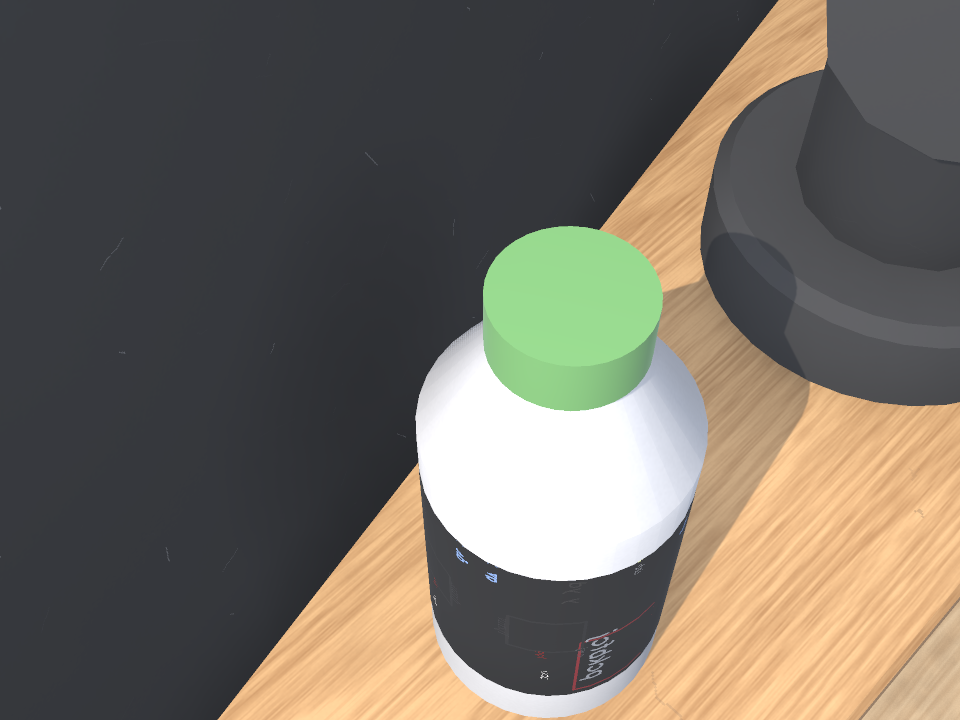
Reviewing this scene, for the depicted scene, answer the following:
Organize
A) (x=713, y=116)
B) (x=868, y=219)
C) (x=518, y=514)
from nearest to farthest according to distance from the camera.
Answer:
(x=518, y=514) → (x=868, y=219) → (x=713, y=116)

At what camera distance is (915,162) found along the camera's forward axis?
29.5 cm

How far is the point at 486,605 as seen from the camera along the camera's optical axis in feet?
0.80

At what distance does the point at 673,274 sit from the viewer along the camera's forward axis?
367 mm

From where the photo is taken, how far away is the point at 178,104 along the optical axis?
17.2 cm

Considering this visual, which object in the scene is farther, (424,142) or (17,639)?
(424,142)

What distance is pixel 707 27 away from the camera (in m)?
0.38

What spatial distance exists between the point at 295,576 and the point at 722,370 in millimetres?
136

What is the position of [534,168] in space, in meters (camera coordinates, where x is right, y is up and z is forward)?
(0.014, 0.048, 0.305)

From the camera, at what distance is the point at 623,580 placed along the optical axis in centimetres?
23.2

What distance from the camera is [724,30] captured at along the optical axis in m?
0.40

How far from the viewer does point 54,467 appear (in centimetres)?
18.5

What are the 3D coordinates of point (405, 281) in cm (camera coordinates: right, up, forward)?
(-1.7, 1.7, 26.7)

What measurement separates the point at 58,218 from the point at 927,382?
24.2 cm

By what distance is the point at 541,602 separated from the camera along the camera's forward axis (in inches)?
9.23

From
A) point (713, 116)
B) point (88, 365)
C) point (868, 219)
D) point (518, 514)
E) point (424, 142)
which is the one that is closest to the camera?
point (88, 365)

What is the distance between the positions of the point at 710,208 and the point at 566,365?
17.3 cm

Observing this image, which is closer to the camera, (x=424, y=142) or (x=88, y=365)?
(x=88, y=365)

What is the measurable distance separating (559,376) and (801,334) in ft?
0.50

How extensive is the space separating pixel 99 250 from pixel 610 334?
0.08m

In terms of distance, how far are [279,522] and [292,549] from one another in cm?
1.5

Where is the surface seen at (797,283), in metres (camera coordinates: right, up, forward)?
(0.084, 0.020, 0.321)
